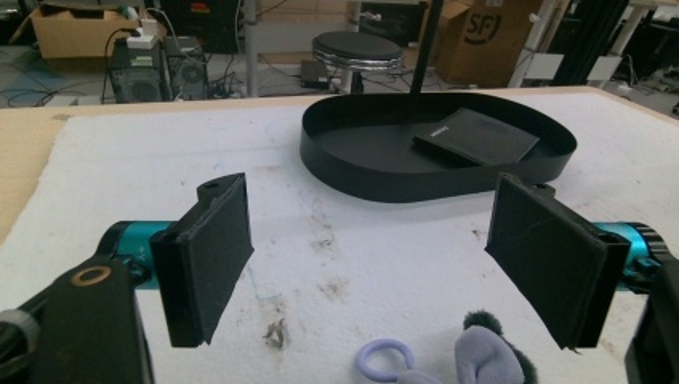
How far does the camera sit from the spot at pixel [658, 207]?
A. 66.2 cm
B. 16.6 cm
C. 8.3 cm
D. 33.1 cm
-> D
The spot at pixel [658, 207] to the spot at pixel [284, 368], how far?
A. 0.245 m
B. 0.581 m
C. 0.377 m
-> C
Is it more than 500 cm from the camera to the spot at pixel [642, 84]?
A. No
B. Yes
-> A
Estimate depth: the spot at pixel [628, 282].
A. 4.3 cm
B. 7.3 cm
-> B
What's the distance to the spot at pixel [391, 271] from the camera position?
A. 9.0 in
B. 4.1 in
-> A
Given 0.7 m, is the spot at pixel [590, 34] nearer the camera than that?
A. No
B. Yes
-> A
